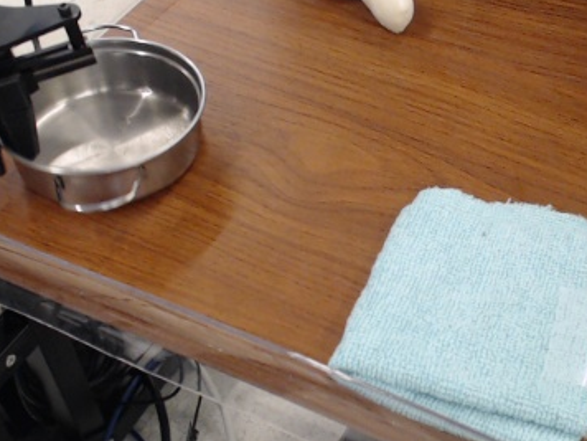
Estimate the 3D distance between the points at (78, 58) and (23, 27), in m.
0.03
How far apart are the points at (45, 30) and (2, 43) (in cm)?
1.8
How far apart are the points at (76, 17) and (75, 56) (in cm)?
2.1
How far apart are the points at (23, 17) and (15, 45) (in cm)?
1.6
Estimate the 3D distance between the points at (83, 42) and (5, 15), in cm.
3.4
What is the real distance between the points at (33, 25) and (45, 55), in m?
0.02
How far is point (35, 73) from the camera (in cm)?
44.9
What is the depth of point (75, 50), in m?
0.45
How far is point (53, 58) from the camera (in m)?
0.45
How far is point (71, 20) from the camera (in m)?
0.44
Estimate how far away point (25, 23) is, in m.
0.44
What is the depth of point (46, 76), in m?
0.45
